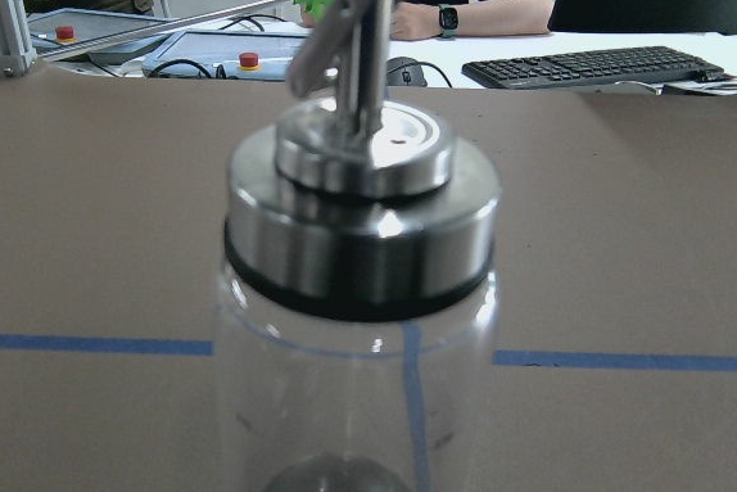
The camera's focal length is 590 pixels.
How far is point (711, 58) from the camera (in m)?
1.124
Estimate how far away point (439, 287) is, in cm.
10.0
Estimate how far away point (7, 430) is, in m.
0.253
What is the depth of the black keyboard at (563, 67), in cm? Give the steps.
Actual size ~ 44.8 cm
Endpoints: (462, 72), (707, 62)
Size in the image = sqrt((707 - 462)**2 + (72 - 62)**2) = 245 px
Depth = focal length * actual size / size in the image = 590 * 44.8 / 245 = 107.9 cm
